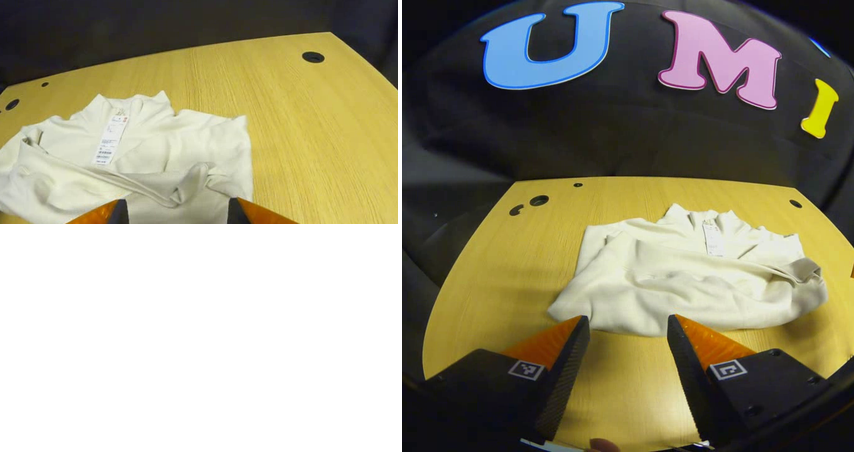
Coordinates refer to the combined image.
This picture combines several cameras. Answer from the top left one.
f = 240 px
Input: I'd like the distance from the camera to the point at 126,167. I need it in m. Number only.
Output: 0.325
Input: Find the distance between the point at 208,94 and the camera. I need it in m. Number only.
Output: 0.466
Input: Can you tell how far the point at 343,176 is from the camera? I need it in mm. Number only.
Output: 275
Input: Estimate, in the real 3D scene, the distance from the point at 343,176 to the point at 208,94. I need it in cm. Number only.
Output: 30.1
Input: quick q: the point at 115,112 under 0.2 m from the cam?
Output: No
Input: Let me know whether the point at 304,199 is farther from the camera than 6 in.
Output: Yes
